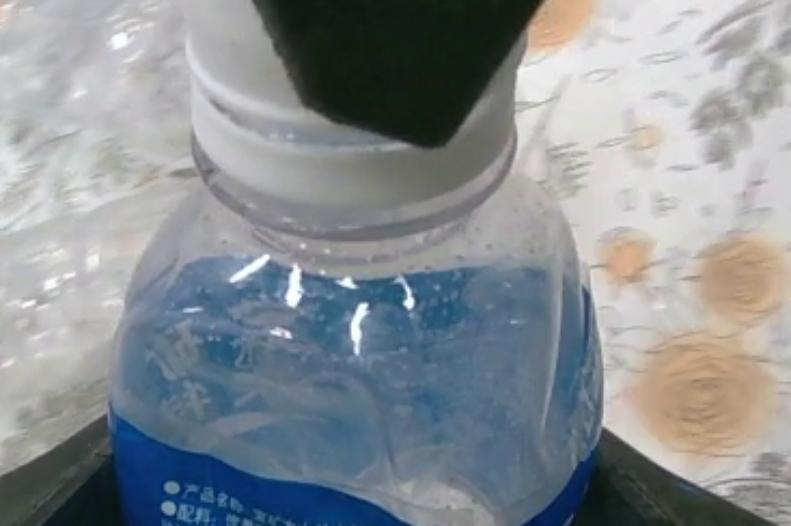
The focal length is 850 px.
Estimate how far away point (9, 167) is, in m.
0.412
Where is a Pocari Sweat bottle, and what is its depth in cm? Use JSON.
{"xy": [354, 412], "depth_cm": 9.0}
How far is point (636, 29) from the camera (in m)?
0.325
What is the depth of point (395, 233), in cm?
8.6
